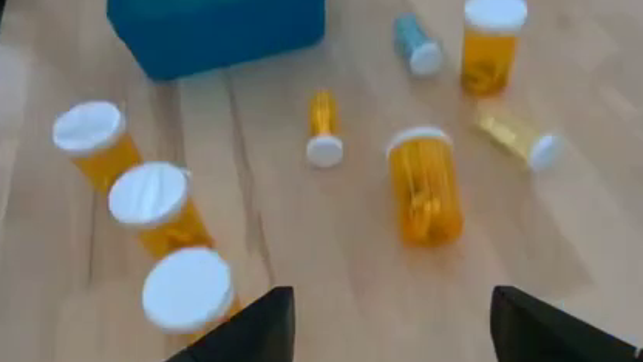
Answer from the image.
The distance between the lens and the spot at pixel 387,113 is 0.404 m.
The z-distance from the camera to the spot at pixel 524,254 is 0.307 m.
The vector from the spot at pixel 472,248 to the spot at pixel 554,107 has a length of 0.149 m.
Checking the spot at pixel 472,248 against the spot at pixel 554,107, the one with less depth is the spot at pixel 472,248.
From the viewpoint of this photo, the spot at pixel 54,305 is 0.327 m away.
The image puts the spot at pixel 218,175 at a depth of 0.383 m.
